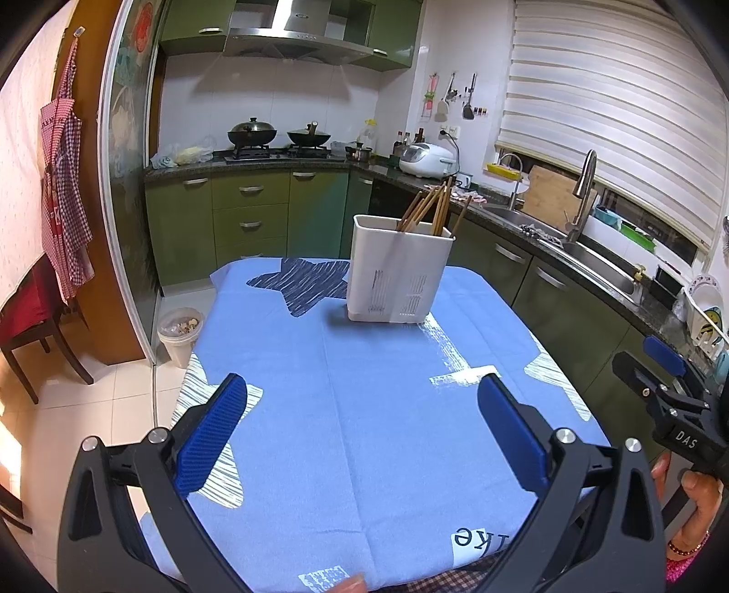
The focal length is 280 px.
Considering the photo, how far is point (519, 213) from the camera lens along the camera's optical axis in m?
1.209

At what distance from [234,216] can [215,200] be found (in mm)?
163

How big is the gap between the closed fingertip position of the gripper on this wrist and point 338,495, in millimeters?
176

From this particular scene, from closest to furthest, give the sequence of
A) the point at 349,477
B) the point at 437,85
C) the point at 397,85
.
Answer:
1. the point at 349,477
2. the point at 437,85
3. the point at 397,85

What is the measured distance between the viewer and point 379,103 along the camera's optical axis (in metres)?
1.947

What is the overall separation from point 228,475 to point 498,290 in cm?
99.2

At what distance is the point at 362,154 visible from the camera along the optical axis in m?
1.818

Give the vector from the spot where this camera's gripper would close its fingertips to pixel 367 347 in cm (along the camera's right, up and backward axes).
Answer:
(0.9, -3.5, -27.2)

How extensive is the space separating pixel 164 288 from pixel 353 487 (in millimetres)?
1794

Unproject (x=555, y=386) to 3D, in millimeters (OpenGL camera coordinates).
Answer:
(322, -144, -369)

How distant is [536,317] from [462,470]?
2.481ft

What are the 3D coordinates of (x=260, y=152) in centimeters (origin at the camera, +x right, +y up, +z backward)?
(-65.0, 94.0, -154.1)

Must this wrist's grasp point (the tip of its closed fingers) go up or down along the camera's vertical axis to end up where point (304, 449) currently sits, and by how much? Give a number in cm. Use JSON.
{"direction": "down", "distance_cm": 12.1}

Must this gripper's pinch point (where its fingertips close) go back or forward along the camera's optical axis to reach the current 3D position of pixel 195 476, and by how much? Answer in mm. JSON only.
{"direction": "back", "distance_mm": 69}

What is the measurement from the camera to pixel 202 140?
140.8cm

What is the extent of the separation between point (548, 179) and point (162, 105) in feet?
7.986

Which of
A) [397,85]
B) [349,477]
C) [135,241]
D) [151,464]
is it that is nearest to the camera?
[151,464]

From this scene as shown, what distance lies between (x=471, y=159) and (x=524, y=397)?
1594mm

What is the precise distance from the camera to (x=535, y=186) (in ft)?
3.823

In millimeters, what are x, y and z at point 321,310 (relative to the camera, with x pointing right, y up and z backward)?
(-66, -19, -461)

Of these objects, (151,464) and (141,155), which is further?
(141,155)

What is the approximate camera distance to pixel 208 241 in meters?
1.480

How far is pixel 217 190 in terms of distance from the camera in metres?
1.336

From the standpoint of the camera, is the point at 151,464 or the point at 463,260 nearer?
the point at 151,464

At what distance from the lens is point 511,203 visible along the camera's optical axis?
1.215 m

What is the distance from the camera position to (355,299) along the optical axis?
1.393 feet

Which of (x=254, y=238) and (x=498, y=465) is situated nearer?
(x=498, y=465)
